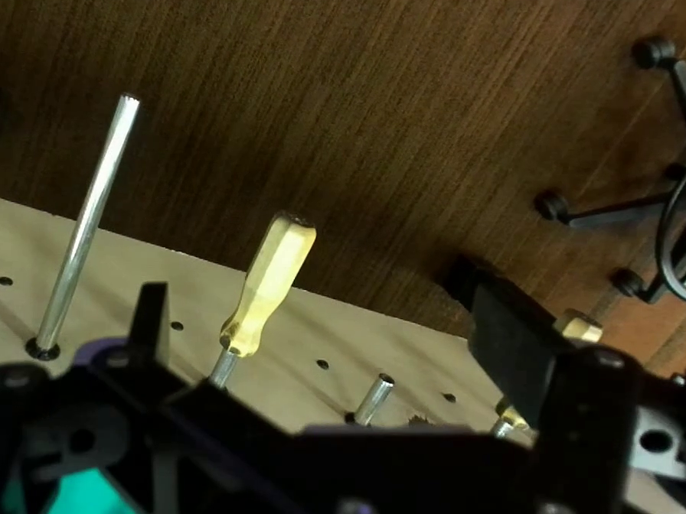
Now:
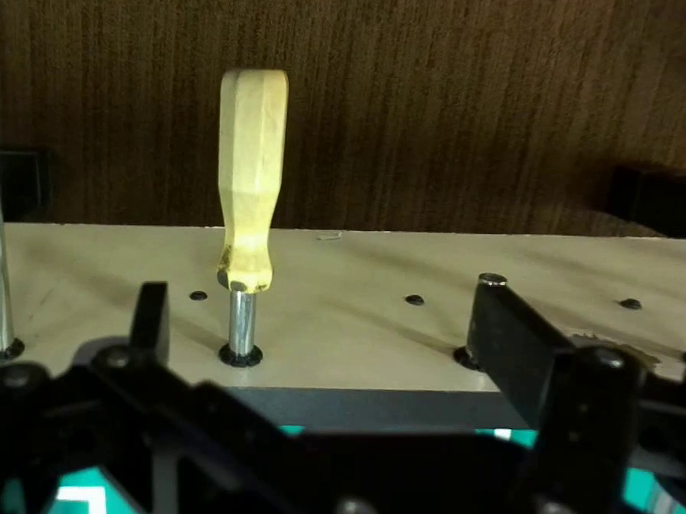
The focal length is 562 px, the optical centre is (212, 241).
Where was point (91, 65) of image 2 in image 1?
[73, 30]
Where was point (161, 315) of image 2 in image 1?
on the gripper
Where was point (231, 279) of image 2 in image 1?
[232, 345]
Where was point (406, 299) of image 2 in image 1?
[317, 362]
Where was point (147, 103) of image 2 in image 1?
[114, 83]
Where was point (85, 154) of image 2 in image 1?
[40, 109]
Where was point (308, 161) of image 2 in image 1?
[237, 178]
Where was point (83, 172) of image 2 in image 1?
[32, 124]
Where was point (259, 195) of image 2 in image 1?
[272, 300]
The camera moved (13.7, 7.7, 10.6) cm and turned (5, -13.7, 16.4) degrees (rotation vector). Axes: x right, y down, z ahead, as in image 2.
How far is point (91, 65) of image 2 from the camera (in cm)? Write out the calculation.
Match in image 1: (73, 30)
Lens distortion: small
Without the rotation = (73, 30) rotated by (-5, 13.7, -16.4) degrees = (167, 117)
Shift in x = 167 - 91 = 76 px
Pixels from centre = 167 - 212 = -45 px
Depth = (focal length × move right - pixels from centre × move ahead) / shift = (562 × 13.7 - (-45) × 10.6) / 76 = (7699.4 - (-477)) / 76 = 8176.4 / 76 = 107.6 cm
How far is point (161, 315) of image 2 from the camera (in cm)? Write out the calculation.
Match in image 1: it moves with the camera, so can't triangulate
Depth by eye ≈ 13.6 cm
